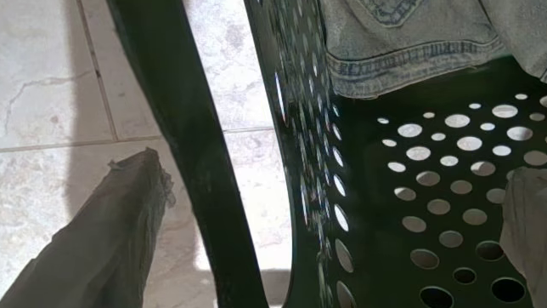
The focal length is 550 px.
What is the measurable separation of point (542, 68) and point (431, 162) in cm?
11.0

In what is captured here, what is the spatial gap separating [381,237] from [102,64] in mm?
265

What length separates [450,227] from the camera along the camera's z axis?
0.326 m

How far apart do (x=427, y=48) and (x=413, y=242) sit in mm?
154

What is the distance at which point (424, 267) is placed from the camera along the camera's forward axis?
1.024 feet

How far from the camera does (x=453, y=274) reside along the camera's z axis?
0.970 feet

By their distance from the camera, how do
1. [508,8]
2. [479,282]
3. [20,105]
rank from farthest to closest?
[20,105] → [508,8] → [479,282]

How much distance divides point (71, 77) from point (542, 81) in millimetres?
361

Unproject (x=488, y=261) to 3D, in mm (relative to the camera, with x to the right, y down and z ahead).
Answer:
(120, 60, 300)

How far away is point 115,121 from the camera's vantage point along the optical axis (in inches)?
18.45

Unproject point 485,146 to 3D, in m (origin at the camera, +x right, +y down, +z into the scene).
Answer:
(0.146, -0.005, 0.380)

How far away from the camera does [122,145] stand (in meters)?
0.480

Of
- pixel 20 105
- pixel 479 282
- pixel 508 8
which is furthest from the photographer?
pixel 20 105

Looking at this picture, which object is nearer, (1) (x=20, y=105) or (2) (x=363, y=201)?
(2) (x=363, y=201)

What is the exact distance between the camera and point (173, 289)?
21.94 inches

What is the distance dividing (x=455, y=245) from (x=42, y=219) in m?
0.379

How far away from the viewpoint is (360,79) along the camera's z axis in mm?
400

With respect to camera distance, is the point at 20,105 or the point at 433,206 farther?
the point at 20,105

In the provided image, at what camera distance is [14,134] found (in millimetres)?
474

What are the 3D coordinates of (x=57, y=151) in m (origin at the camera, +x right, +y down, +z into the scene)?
(-0.186, -0.001, 0.481)

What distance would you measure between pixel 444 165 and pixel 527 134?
0.221 ft

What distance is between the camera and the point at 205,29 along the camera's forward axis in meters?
0.434

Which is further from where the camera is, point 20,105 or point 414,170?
point 20,105
